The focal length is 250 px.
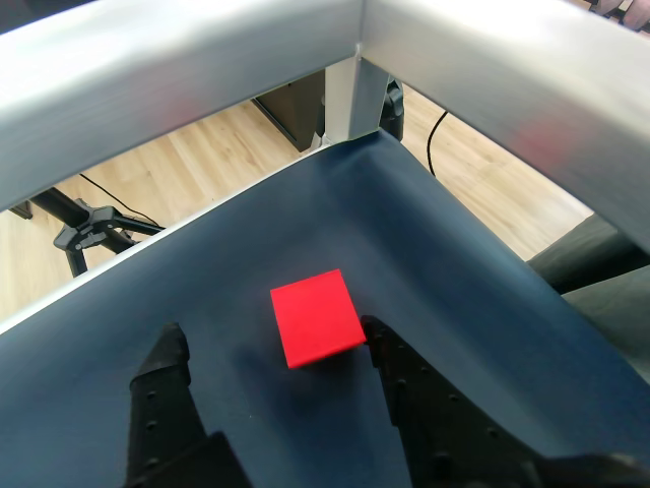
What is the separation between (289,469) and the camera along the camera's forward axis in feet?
0.385

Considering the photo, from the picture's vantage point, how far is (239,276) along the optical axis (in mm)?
160

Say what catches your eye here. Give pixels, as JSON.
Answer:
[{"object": "red cube", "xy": [316, 316]}, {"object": "post", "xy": [350, 96]}]

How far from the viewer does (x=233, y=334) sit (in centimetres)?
14.4
